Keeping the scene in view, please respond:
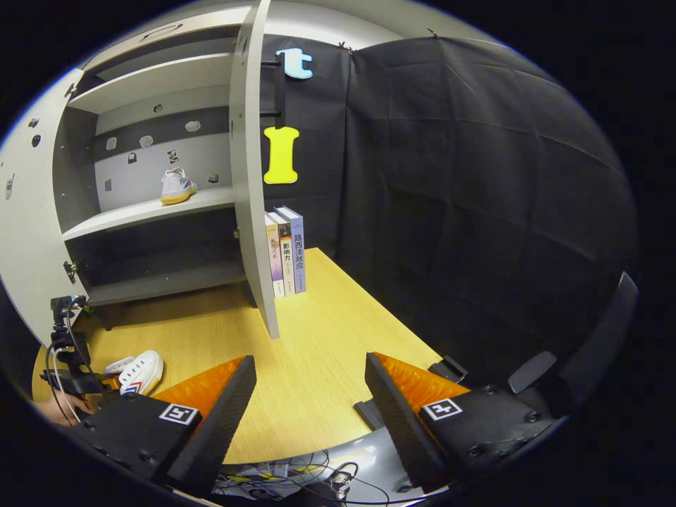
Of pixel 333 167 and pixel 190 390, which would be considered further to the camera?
pixel 333 167

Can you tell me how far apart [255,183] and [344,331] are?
42.7 centimetres

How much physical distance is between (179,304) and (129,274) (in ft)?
0.60

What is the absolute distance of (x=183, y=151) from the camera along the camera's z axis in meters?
0.51

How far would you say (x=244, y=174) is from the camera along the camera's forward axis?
0.729ft

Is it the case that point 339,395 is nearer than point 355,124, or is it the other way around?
point 339,395

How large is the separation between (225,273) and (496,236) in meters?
0.83

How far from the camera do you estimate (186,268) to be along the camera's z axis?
1.568 ft

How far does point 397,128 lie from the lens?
0.77 meters

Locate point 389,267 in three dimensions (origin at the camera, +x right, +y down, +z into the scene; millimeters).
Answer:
(240, 70, 1012)

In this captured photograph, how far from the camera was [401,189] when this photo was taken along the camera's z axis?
2.830 feet

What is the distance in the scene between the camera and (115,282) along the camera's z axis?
365 mm

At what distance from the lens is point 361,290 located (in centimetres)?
67.3

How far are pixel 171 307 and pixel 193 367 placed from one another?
10.13 inches

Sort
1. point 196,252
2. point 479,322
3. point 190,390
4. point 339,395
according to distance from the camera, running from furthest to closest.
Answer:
point 479,322 > point 196,252 > point 339,395 > point 190,390

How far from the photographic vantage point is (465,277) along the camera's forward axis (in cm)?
74.7

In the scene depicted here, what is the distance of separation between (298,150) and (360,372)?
0.92 m

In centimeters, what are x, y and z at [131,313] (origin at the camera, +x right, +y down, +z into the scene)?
(-59.1, 20.0, 41.7)

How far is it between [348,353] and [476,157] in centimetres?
77.2

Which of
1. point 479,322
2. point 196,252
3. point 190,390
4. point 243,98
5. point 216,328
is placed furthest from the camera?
point 479,322

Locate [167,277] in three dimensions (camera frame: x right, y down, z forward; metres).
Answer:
(-0.416, 0.065, 0.431)

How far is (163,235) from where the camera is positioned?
58.7cm

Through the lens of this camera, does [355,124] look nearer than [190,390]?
No
